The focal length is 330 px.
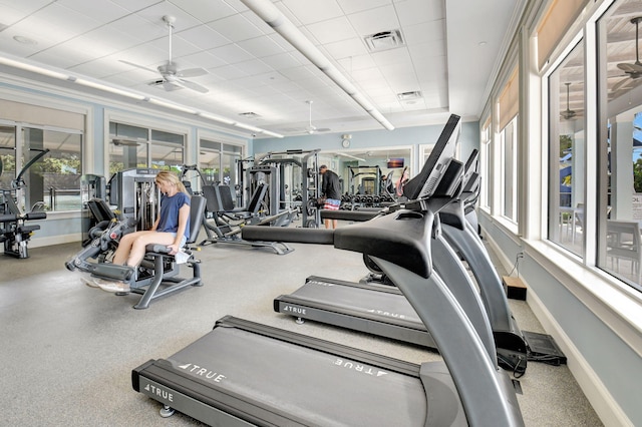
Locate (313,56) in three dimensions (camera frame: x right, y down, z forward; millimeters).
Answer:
(-93, -1949, 4102)

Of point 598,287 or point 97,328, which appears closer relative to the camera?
point 598,287

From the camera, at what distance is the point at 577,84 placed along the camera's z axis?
9.52 ft

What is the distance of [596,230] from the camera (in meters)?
2.07

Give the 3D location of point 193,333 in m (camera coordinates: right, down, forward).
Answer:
(-0.96, 0.90, 2.49)

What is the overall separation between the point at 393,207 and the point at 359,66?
475 cm

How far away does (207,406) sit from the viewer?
1461 mm

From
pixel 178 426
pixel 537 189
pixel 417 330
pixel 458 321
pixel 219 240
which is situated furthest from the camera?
pixel 219 240

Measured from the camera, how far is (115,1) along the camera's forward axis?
11.6ft

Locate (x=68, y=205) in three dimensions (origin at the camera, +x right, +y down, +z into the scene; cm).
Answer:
(-515, -15, 674)

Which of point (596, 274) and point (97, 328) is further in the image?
point (97, 328)

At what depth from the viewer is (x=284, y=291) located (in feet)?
11.4

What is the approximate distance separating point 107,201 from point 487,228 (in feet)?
24.0

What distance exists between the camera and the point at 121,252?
123 inches

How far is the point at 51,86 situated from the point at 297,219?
6487mm

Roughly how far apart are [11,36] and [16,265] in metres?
3.10

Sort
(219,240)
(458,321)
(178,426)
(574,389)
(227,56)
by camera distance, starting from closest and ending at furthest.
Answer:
(458,321)
(178,426)
(574,389)
(227,56)
(219,240)

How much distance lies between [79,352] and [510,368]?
276cm

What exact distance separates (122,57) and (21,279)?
3.40 meters

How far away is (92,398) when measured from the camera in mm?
1728

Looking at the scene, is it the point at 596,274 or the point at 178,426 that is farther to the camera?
the point at 596,274

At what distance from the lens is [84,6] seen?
365cm

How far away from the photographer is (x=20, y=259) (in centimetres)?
507
